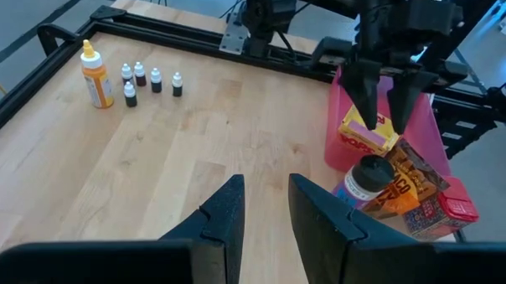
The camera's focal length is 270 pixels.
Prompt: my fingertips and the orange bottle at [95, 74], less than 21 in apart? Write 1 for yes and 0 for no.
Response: 1

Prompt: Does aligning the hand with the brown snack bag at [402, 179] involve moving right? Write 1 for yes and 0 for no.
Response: 1

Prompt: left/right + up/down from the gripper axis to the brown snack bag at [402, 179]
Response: right 208 mm, down 123 mm

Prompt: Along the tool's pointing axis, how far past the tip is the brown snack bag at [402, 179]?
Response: 225 mm

